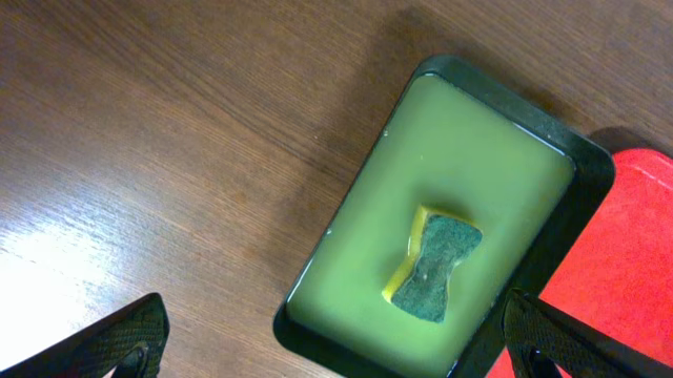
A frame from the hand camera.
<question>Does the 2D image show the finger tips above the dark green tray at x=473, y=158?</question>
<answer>no</answer>
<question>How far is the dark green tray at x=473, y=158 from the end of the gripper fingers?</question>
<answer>9.9 in</answer>
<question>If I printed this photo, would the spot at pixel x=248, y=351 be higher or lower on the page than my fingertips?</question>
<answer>lower</answer>
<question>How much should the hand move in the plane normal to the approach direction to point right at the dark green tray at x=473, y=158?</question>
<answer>right by 4.8 in; down by 1.5 in</answer>
